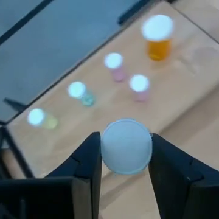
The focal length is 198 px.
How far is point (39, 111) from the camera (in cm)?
31.4
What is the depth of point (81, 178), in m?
0.062
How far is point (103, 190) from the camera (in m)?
0.365
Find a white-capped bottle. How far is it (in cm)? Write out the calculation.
Location: (126, 146)
Endpoints: (126, 119), (126, 174)
Apparent size = 174 - 119 = 55 px
Actual size ≈ 2.8 cm
Depth = focal length × actual size / apparent size = 198 × 2.8 / 55 = 10.1 cm
